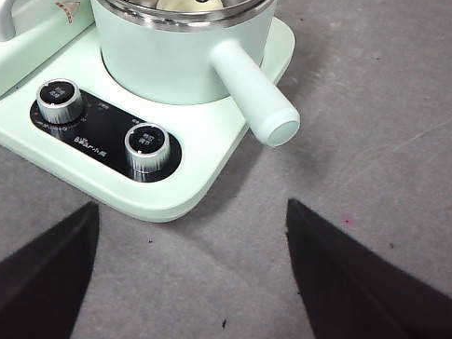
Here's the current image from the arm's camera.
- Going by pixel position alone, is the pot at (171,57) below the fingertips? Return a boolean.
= false
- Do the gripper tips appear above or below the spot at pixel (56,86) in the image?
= below
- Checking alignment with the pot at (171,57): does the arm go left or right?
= left
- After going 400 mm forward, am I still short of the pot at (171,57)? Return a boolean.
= false
